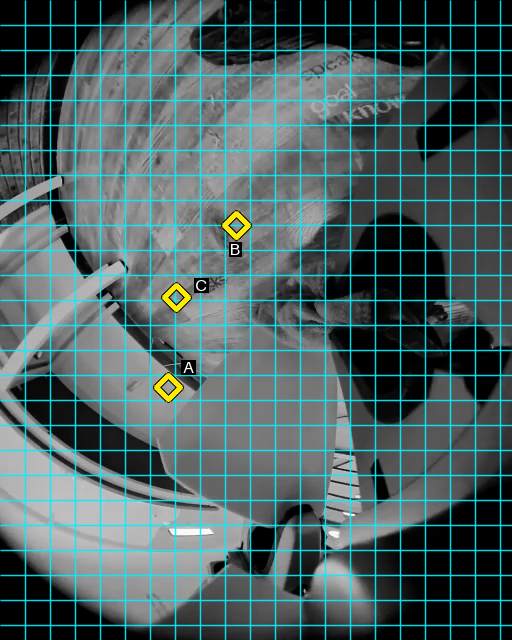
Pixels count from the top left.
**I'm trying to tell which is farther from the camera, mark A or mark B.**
mark A

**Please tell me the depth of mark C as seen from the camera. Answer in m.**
0.459

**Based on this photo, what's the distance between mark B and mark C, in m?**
0.341

